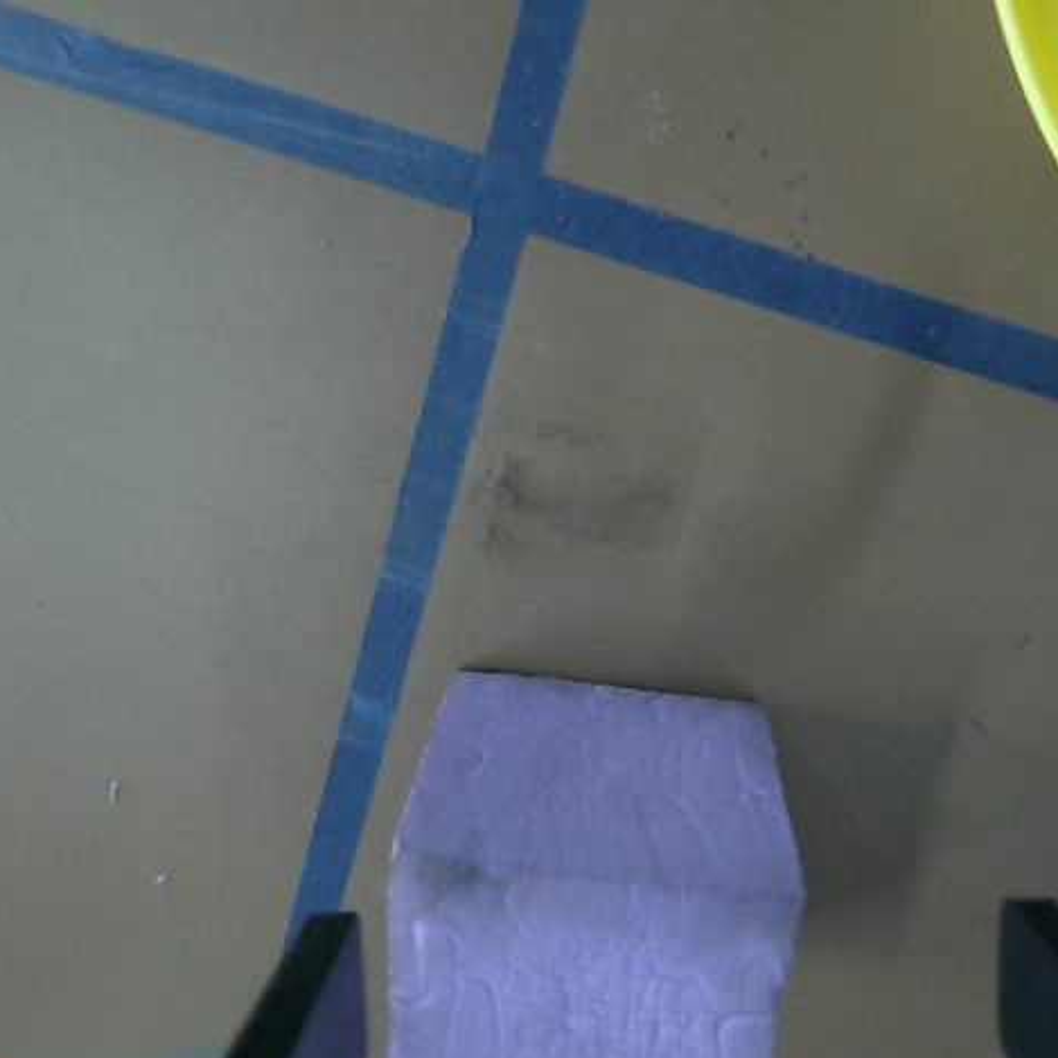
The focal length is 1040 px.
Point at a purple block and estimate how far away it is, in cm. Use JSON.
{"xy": [598, 896], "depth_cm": 14.9}
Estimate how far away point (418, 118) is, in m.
0.171
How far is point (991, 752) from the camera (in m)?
0.202
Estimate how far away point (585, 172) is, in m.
0.172
